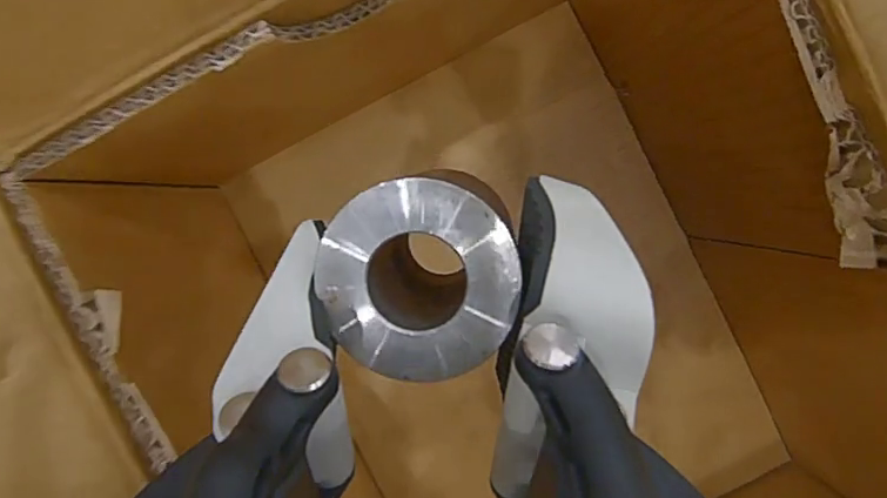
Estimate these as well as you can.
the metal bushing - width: 36 millimeters
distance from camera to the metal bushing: 103 millimeters
